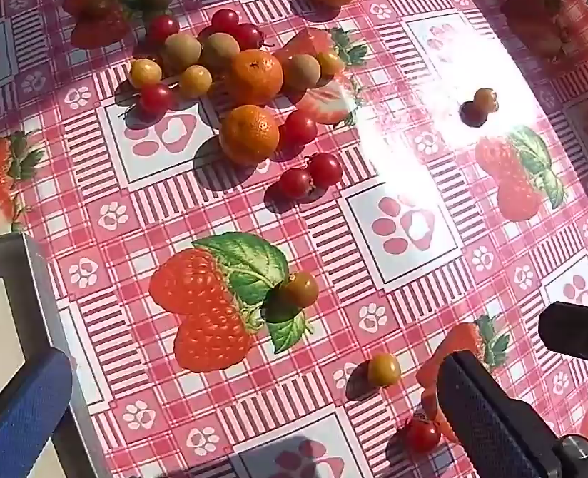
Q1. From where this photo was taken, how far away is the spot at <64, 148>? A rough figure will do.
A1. 27 cm

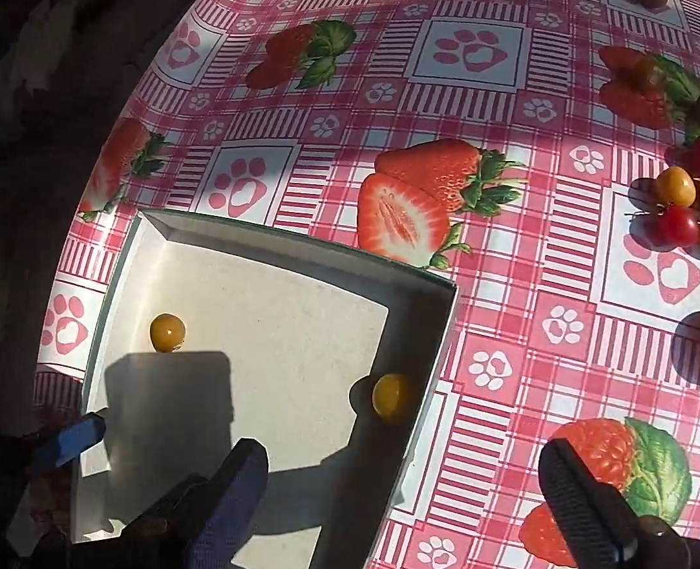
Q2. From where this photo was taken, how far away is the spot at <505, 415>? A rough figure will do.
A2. 16 cm

